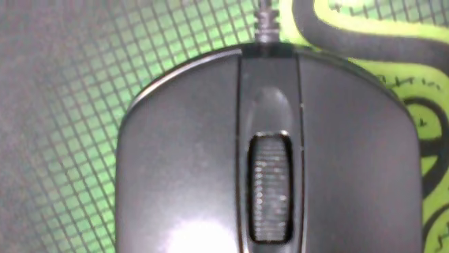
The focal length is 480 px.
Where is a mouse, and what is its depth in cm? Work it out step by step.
Pixel: (267, 197)
Edges: (115, 210), (420, 210)
Span in the image = 420 − 115 = 305 px
Real span ≈ 6.0 cm
Depth = focal length × real span ÷ span in the image = 480 × 6.0 ÷ 305 = 9.4 cm
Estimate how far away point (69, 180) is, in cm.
13.2
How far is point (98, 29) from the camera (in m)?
0.124
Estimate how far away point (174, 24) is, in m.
0.125
